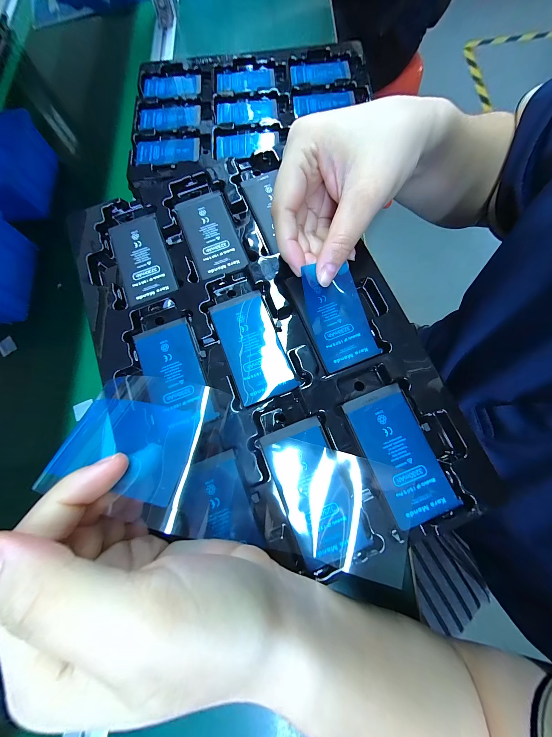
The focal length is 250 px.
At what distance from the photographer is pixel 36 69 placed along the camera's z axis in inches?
21.81

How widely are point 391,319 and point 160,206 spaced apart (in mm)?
217

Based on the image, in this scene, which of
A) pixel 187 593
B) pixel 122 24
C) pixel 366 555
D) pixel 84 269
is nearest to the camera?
pixel 187 593

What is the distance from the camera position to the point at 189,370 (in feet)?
0.614

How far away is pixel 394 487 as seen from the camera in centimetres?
16.2

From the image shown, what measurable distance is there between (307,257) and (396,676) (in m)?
0.263

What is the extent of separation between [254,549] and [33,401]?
1.524 feet

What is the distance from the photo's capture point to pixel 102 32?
0.557 m

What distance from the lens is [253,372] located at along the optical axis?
18.5cm

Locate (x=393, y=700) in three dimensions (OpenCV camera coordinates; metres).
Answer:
(0.063, 0.178, 0.133)

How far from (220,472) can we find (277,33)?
1.033 m

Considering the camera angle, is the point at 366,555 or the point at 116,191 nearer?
the point at 366,555

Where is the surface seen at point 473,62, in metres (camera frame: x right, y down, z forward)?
(1.029, -1.594, 1.293)

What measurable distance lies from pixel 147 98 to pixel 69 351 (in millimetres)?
418

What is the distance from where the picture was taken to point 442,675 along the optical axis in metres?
0.163

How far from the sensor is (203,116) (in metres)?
0.352

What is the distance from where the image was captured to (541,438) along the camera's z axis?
17.0 centimetres

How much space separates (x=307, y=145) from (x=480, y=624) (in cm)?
57.6

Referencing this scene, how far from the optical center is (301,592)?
12.5 centimetres

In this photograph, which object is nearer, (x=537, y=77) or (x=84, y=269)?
(x=84, y=269)

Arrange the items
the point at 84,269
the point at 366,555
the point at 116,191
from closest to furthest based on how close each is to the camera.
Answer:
1. the point at 366,555
2. the point at 84,269
3. the point at 116,191

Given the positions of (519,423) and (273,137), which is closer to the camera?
(519,423)

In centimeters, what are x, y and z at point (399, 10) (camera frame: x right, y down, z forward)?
(30.7, -88.4, 61.3)
